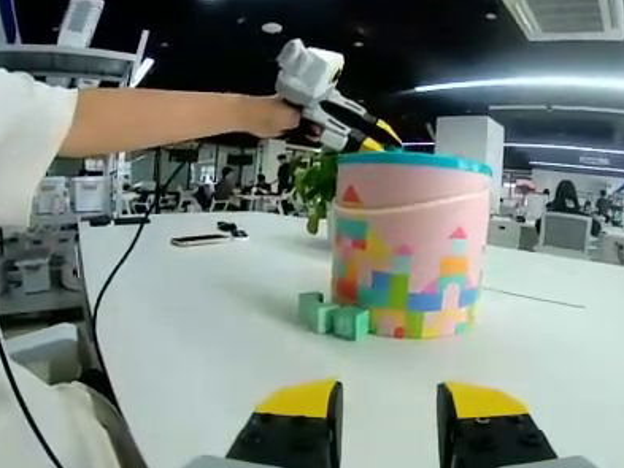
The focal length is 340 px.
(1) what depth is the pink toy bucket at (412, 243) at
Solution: Approximately 13.1 inches.
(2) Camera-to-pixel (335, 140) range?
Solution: It's 16.3 inches away.
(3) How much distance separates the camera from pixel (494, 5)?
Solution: It's about 80.6 inches away.
